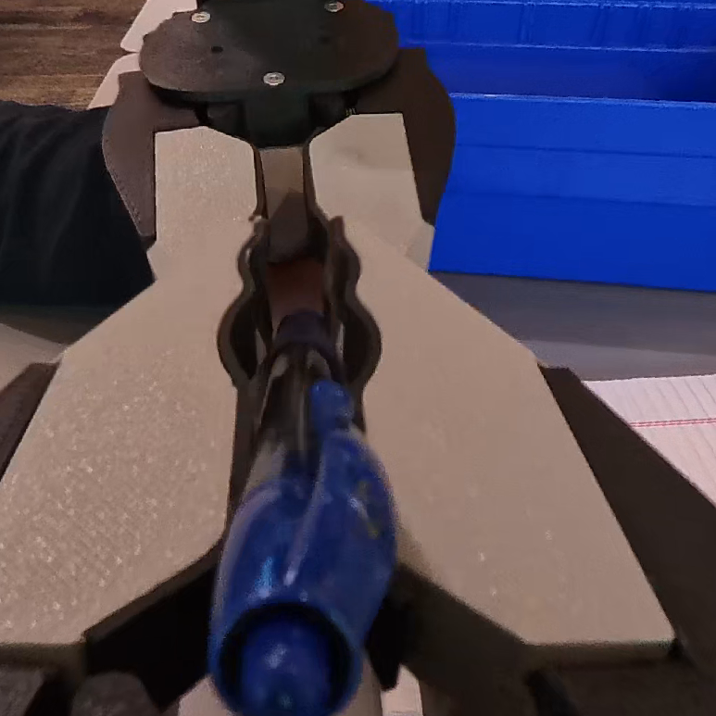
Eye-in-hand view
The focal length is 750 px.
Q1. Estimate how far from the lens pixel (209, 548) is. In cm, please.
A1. 7.2 centimetres.

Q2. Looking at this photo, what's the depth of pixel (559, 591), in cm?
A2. 7.2 centimetres.

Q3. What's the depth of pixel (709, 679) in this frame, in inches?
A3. 2.6 inches.

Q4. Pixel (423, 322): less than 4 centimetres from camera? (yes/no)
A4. No.

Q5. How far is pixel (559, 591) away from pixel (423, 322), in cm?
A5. 4.3 centimetres.

